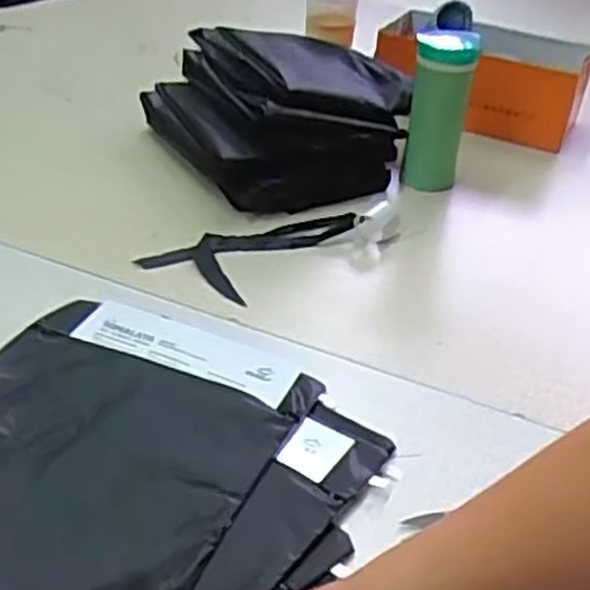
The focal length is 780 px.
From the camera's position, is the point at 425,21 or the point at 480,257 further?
the point at 425,21

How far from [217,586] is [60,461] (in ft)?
0.548

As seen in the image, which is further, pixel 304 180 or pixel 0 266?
pixel 304 180

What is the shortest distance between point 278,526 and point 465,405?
226 mm

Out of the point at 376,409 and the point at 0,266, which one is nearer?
the point at 376,409

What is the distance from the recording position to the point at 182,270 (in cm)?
85.3

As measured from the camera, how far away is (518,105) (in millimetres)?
1268

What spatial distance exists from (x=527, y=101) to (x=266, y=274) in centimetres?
60.1

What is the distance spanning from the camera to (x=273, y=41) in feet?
3.645

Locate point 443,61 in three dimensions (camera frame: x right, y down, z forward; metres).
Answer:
(0.177, -0.278, 0.956)

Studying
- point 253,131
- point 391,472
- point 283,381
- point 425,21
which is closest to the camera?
point 391,472

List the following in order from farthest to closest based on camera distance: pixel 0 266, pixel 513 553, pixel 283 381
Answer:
pixel 0 266, pixel 283 381, pixel 513 553

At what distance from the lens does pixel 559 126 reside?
1273mm

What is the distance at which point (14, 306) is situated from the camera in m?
0.782

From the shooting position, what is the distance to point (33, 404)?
2.090 ft

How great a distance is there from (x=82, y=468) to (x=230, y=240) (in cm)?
37.0

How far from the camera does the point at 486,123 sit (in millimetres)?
1362

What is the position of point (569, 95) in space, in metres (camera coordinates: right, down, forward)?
(0.426, -0.309, 1.233)

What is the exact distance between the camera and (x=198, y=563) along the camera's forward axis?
527 mm

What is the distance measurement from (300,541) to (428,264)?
0.464 m

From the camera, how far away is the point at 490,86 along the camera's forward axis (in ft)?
4.148

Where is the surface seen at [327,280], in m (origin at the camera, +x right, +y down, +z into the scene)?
(0.036, -0.015, 0.864)

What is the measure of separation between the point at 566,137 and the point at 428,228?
42.4cm
